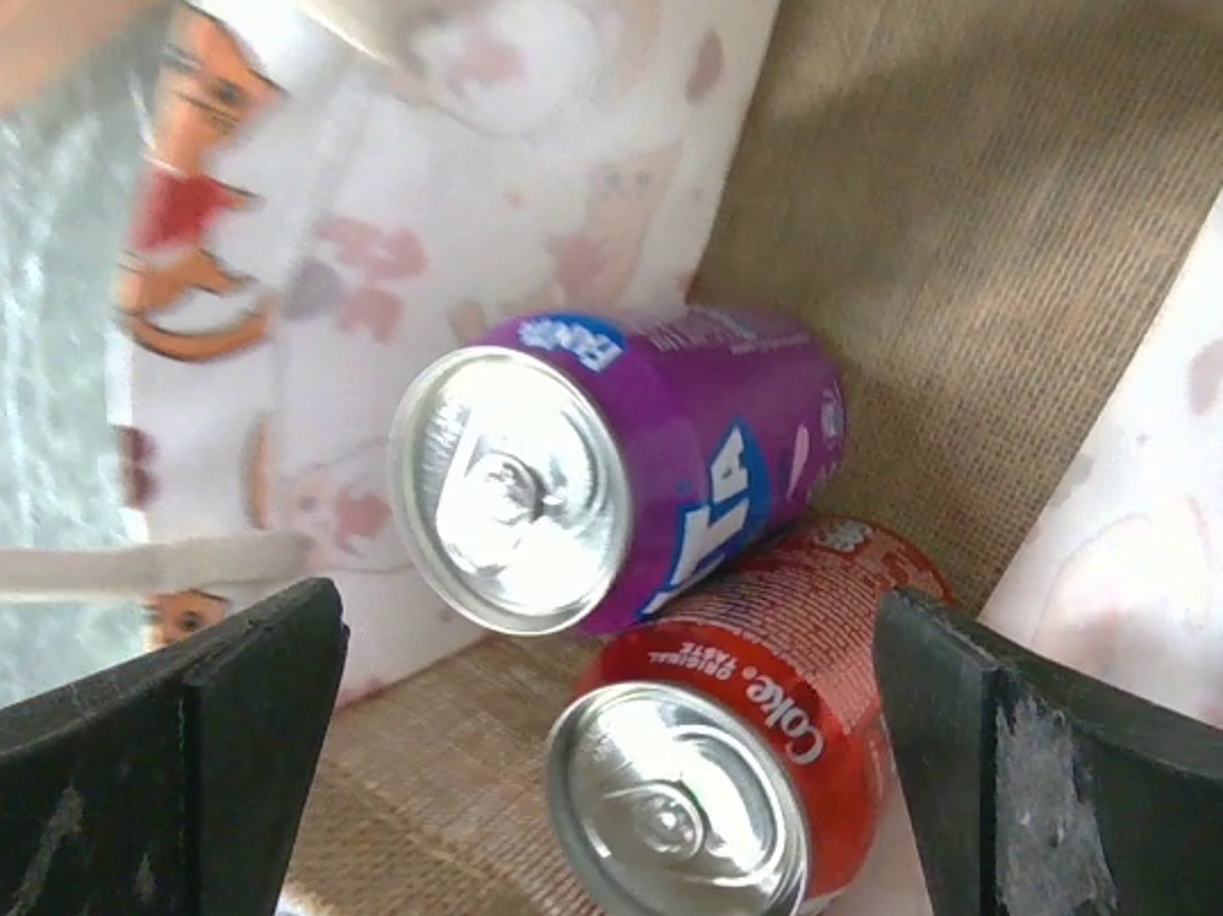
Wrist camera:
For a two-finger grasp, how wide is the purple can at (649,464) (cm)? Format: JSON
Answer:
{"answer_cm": 5.8}
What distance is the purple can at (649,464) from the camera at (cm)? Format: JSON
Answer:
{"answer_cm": 15.8}
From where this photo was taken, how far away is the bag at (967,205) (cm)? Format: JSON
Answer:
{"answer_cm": 21.9}
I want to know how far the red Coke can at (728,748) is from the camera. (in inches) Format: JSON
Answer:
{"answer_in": 6.0}
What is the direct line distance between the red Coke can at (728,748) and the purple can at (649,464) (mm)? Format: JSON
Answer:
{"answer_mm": 51}
